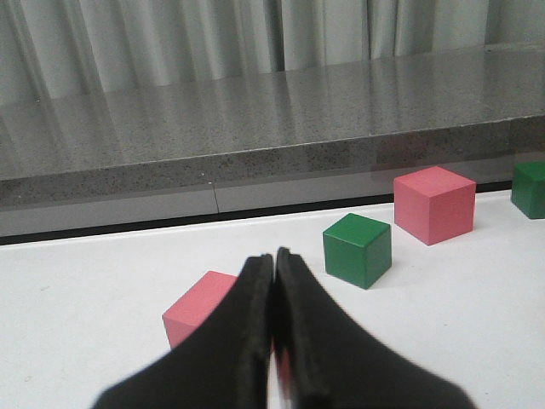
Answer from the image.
**In a straight line, how far is the green cube at pixel [358, 240] from the fingertips (mm)? Roughly is fine. Reply in plain English.**
286mm in a straight line.

